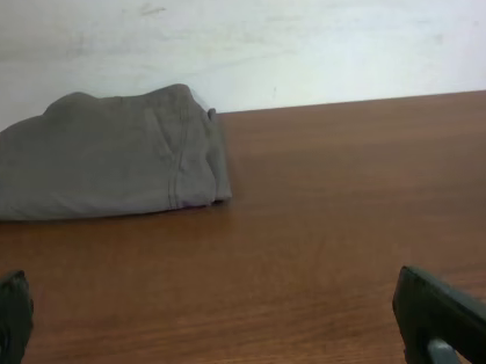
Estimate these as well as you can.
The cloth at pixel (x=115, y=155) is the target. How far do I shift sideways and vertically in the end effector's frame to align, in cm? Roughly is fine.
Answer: Shift 12 centimeters to the left and 13 centimeters down.
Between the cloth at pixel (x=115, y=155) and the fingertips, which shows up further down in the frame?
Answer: In the frame, the fingertips appear further down.
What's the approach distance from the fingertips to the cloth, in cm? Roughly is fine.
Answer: Close to 34 centimeters.
